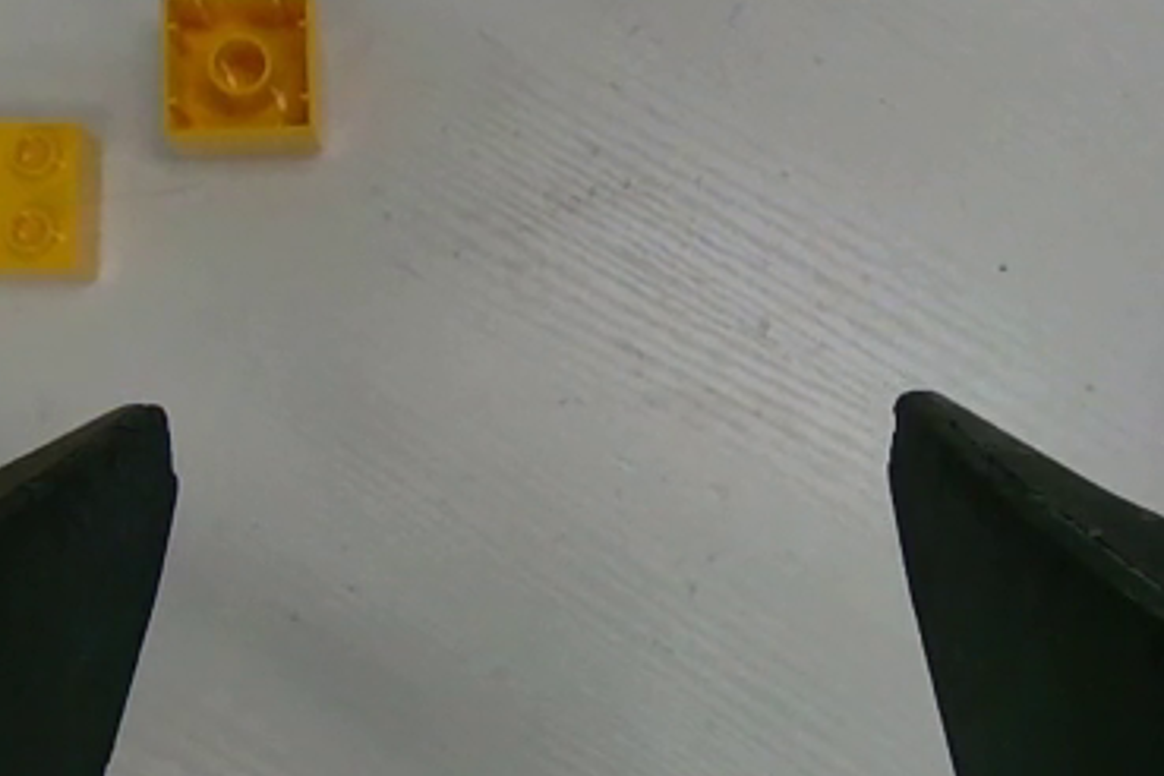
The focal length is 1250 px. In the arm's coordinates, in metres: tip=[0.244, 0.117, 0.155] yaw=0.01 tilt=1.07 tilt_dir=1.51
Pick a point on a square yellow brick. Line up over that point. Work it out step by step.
Square yellow brick: pixel (241, 52)
Going straight down, the gripper lands at: (485, 465)
Offset right in the image ≈ -0.053 m
Offset up in the image ≈ 0.088 m
Image right, in the arm's axes = (cos(yaw), sin(yaw)) = (cos(0.01), sin(0.01)) = (1.000, 0.010)
Image up, in the arm's axes = (-sin(yaw), cos(yaw)) = (-0.010, 1.000)
Move = offset right × image right + offset up × image up = -0.053 × (1.000, 0.010) + 0.088 × (-0.010, 1.000) = (-0.054, 0.087) m
New position = tip + move = (0.244, 0.117) + (-0.054, 0.087) = (0.190, 0.204) m
Distance to move = √((-0.054)² + 0.087²) = 0.102 m
Lined up already (within 0.02 m)? 0.102 ≥ 0.02, so no
